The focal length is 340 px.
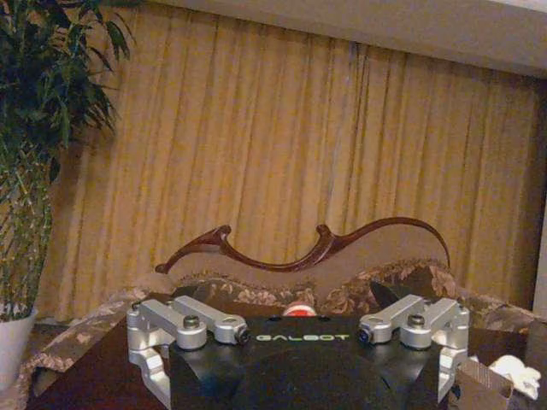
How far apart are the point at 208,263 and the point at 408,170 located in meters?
1.678

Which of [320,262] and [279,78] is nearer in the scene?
[320,262]

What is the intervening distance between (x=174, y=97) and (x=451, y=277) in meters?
2.073

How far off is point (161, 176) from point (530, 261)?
2.936 metres

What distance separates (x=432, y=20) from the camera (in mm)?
2015

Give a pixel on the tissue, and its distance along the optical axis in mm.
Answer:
(515, 372), 497 mm

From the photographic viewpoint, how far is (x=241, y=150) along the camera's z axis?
240.6 centimetres

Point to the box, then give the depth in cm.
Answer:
(479, 386), 36.9 cm

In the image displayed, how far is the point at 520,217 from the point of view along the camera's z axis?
8.738 feet

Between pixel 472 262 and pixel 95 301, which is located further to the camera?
pixel 472 262

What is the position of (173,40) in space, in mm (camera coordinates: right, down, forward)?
(-707, -1186, 2348)

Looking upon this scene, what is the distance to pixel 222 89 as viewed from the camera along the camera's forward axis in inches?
94.01

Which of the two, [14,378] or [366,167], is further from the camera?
[366,167]

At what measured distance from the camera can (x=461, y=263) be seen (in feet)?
8.601

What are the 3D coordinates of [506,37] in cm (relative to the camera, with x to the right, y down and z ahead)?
(144.6, -107.3, 207.4)

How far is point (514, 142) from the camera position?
2.663 m

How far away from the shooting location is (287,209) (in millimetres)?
2459

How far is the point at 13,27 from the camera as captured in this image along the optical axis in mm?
1554

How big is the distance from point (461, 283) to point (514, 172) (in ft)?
3.212
